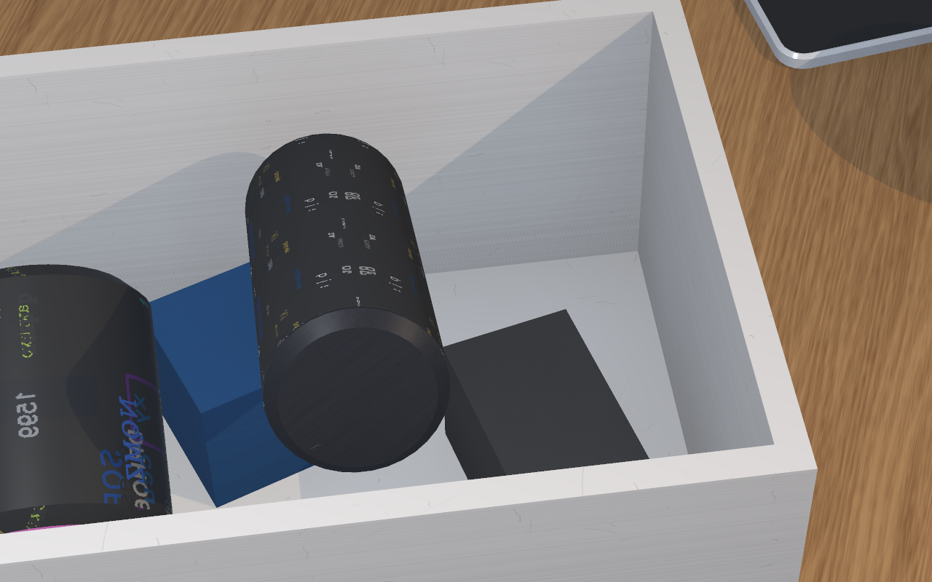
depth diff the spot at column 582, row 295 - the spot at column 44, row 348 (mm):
132
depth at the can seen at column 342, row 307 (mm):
631
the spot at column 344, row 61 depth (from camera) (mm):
745
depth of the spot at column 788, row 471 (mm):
622
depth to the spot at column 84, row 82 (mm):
737
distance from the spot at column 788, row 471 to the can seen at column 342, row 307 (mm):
131
